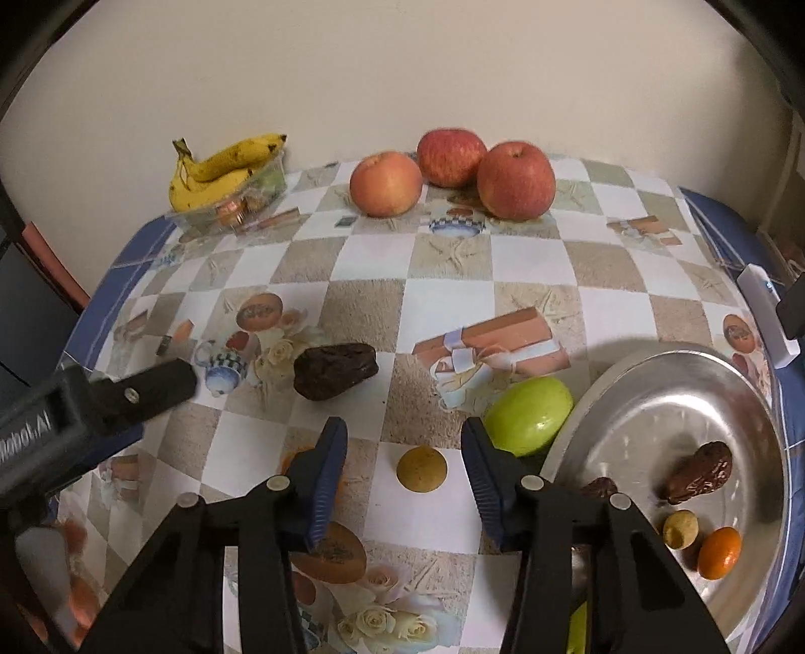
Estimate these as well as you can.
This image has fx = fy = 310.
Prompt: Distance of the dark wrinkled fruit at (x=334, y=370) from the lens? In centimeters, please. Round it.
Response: Somewhere near 18 cm.

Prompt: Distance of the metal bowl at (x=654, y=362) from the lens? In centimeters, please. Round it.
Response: Somewhere near 14 cm.

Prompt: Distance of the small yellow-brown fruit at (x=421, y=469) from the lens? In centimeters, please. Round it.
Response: Somewhere near 15 cm.

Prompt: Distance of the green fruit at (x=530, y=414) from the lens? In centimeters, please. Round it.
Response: Somewhere near 14 cm.

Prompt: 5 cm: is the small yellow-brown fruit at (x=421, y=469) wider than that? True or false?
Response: False.

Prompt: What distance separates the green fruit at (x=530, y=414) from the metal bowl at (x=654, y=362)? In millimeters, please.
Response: Best guess: 94 mm.

